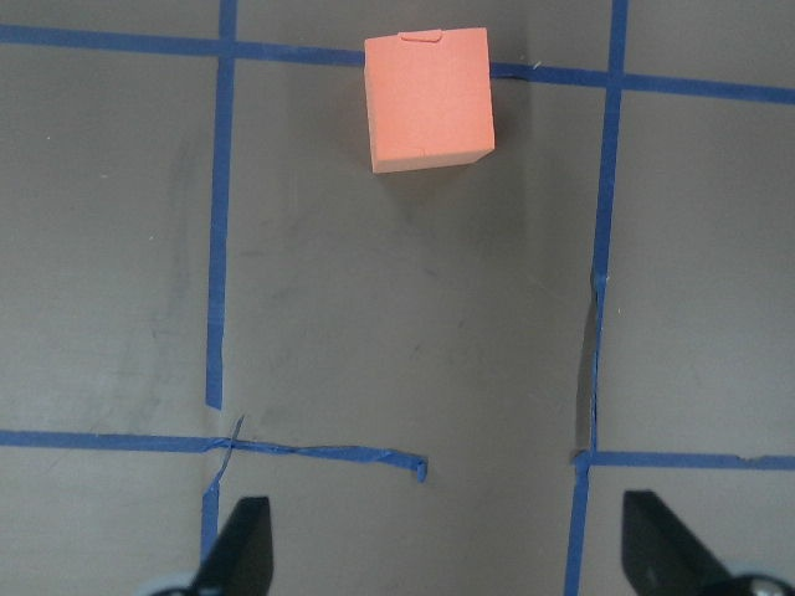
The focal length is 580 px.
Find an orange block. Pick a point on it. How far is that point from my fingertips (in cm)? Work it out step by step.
Where the fingertips would meet: pixel (443, 507), depth ≈ 16.0 cm
Orange block: pixel (426, 77), depth ≈ 29.4 cm
Ahead = object depth - fingertip depth = 29.4 - 16.0 = 13.4 cm
Right of the fingertips ≈ 0.2 cm
Down from the fingertips ≈ -17.1 cm
Total distance = √(ahead² + right² + down²) = √(13.4² + 0.2² + (-17.1)²) = 21.7 cm
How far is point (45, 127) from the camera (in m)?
0.335
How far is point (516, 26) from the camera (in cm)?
35.0
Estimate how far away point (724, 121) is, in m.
0.365
